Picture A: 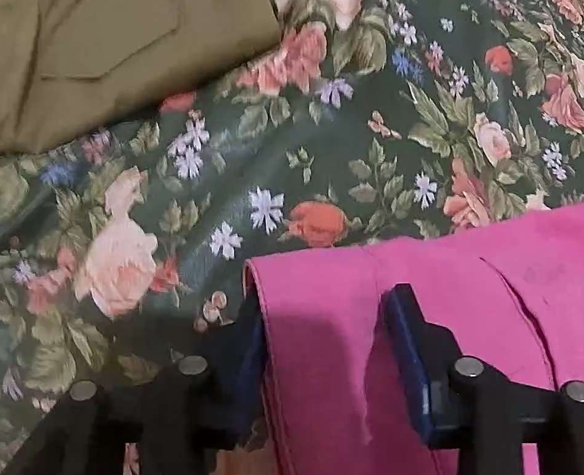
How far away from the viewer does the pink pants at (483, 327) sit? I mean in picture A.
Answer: Approx. 11.6cm
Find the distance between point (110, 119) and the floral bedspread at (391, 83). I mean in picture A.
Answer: Approx. 17.0cm
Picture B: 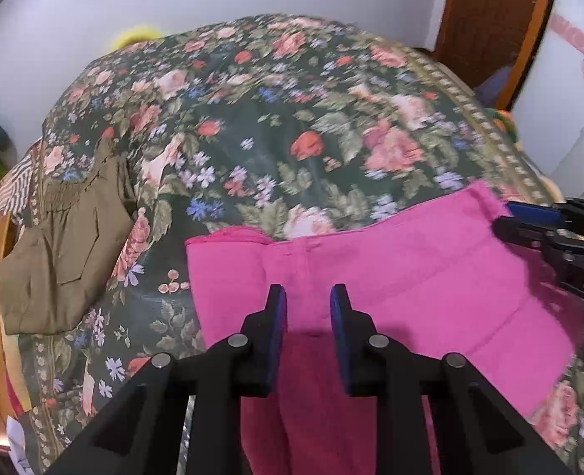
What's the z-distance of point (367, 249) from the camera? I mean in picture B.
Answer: Approx. 14.0cm
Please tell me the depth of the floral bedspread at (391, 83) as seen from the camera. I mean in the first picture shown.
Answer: Approx. 17.2cm
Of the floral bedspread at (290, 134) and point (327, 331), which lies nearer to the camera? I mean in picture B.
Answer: Point (327, 331)
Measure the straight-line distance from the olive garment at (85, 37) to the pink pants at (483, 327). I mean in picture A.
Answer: Approx. 29.8cm
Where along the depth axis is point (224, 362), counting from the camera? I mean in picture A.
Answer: Approx. 8.3cm
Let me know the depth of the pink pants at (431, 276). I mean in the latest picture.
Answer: Approx. 13.0cm
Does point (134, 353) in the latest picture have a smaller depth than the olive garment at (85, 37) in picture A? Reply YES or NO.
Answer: YES
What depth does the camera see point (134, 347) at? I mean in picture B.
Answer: Approx. 11.3cm
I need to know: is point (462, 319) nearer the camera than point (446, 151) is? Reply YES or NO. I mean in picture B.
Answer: YES
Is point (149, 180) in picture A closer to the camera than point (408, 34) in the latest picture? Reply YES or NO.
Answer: YES
